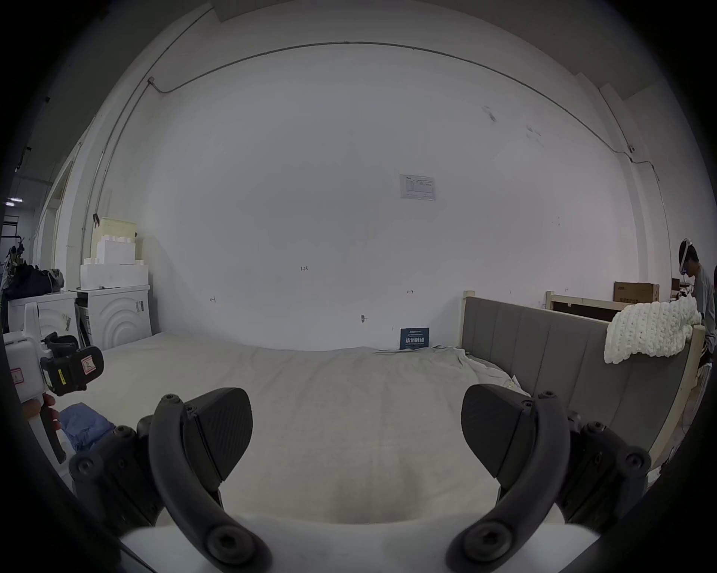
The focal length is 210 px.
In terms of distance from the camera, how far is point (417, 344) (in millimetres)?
1228

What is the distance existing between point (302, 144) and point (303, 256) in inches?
29.65

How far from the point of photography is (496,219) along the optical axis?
47.58 inches

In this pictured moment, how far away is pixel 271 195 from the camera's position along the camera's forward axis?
1.17m

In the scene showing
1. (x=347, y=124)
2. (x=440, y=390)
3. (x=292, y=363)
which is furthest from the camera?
(x=347, y=124)

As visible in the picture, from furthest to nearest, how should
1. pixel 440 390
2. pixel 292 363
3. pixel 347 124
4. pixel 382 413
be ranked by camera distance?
pixel 347 124, pixel 292 363, pixel 440 390, pixel 382 413

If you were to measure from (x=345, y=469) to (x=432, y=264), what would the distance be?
111.8 cm

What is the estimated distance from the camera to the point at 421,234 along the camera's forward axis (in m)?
1.21

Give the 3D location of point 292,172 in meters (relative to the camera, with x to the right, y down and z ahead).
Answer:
(-0.416, -0.719, 1.164)

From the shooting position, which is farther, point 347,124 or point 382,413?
point 347,124

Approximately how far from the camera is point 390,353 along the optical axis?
3.607 feet

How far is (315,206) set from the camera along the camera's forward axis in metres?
1.18

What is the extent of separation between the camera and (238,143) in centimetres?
113.4

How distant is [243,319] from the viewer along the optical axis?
3.938 ft

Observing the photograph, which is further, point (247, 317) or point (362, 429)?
point (247, 317)

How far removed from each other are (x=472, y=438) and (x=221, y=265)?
146.9cm

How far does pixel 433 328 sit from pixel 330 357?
0.64 metres

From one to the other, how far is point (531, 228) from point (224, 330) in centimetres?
230.0

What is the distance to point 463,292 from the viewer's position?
1.16 m

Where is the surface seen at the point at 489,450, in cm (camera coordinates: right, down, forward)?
(5.5, 6.9, 6.0)

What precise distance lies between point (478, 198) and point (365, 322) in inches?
43.66

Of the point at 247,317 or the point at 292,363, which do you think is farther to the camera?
the point at 247,317

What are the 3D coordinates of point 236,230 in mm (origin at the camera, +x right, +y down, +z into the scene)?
(-774, -360, 1174)
